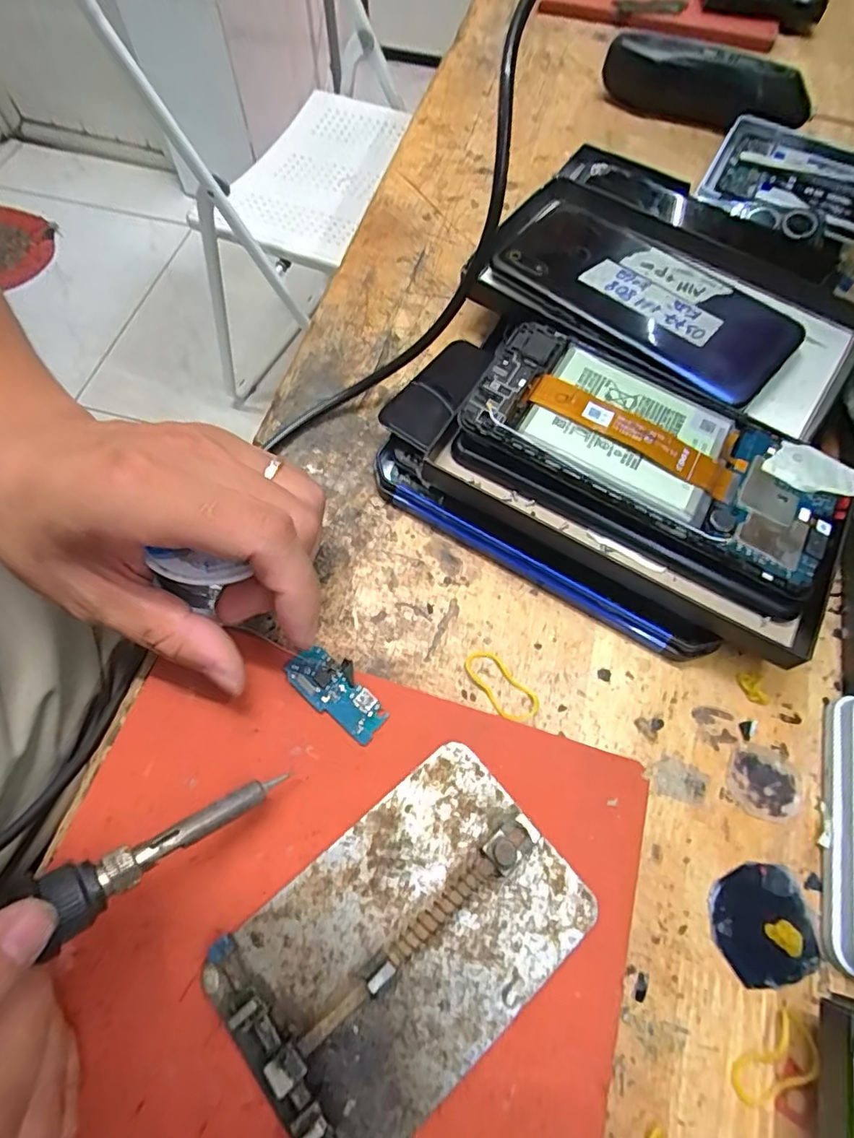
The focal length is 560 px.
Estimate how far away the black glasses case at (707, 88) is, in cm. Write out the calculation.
Edge pixels: (603, 64), (811, 108)
Real size ≈ 15.1 cm
Size in the image = √((811 - 603)² + (108 - 64)²) = 213 px
Distance = focal length × real size / size in the image = 560 × 15.1 / 213 = 39.7 cm
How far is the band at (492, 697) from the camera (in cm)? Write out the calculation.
Edge pixels: (468, 655), (532, 719)
Real size ≈ 3.8 cm
Size in the image = √((532 - 468)² + (719 - 655)²) = 91 px
Distance = focal length × real size / size in the image = 560 × 3.8 / 91 = 23.4 cm
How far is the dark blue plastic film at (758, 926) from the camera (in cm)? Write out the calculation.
Edge pixels: (764, 863), (764, 990)
Real size ≈ 4.5 cm
Size in the image = 990 - 863 = 127 px
Distance = focal length × real size / size in the image = 560 × 4.5 / 127 = 19.8 cm
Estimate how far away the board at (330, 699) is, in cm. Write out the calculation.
Edge pixels: (299, 653), (377, 730)
Real size ≈ 4.5 cm
Size in the image = √((377 - 299)² + (730 - 653)²) = 110 px
Distance = focal length × real size / size in the image = 560 × 4.5 / 110 = 22.9 cm
